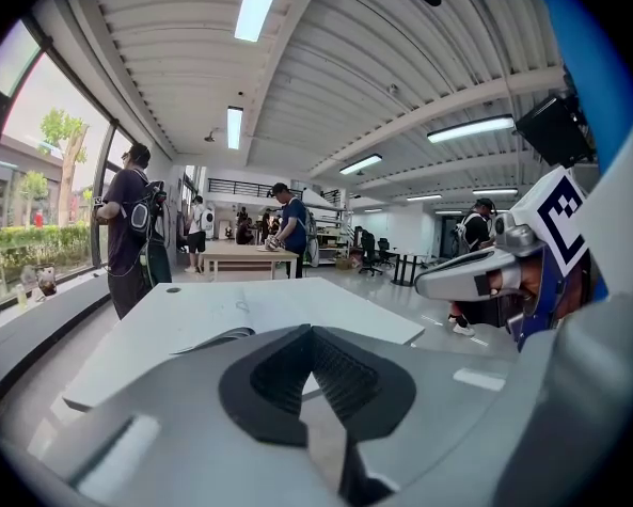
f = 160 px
From the camera, how far is point x=288, y=110 (feet)? Just the number. Answer: 7
From the camera, how far is point x=322, y=171 (feet)? Just the number. Answer: 14
From the camera, how far is point x=253, y=131 (feet)? Just the number. Answer: 7
From the camera, how far is point x=265, y=169 (feet)? Just the number. Answer: 14
